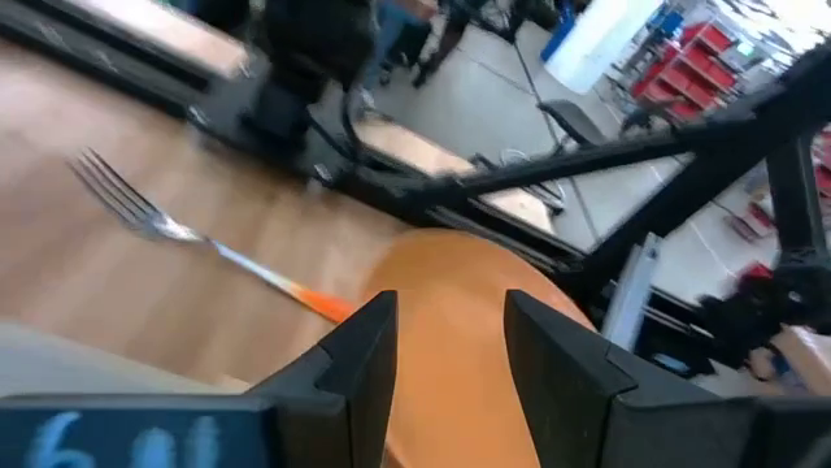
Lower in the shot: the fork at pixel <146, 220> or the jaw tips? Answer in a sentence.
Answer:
The jaw tips are lower in the shot.
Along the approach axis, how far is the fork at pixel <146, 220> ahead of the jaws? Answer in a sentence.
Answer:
Looking down the gripper's axis, the fingertips are behind the fork at pixel <146, 220> by 16.6 cm.
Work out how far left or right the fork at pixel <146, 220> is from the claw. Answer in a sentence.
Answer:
Measured left/right from the fingertips, the fork at pixel <146, 220> sits 19.1 cm left.
